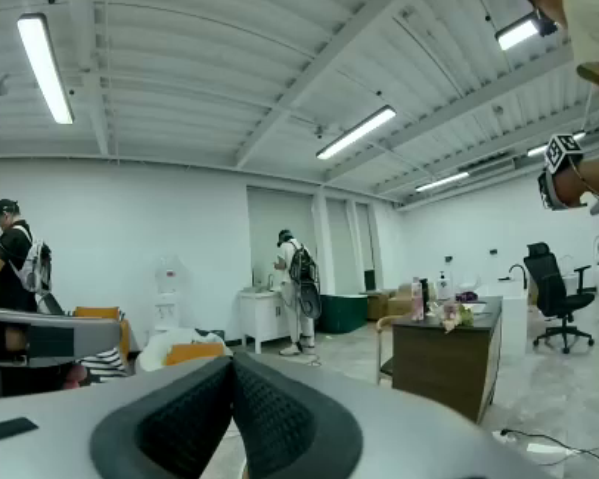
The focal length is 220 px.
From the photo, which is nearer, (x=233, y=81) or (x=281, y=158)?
(x=233, y=81)

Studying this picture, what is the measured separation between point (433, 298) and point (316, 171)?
121.79 inches

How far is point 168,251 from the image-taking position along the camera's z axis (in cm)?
257.3

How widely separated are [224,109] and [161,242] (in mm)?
1855

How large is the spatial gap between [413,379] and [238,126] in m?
2.96

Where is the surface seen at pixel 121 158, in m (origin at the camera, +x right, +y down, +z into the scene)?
(-2.243, -1.110, 2.201)

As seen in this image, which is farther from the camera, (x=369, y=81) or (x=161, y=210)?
(x=161, y=210)

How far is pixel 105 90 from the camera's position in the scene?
4.511 ft

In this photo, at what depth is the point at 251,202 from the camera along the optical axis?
3640mm

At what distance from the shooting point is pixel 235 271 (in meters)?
3.12

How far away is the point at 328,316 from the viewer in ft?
11.81

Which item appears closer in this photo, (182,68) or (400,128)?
(182,68)

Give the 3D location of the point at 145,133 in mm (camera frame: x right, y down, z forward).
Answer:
(-1872, -1400, 2219)

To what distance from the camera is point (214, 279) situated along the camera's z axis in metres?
2.90

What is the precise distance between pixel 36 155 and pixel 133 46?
2081 mm

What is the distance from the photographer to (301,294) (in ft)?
8.91

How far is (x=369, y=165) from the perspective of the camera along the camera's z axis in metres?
4.25
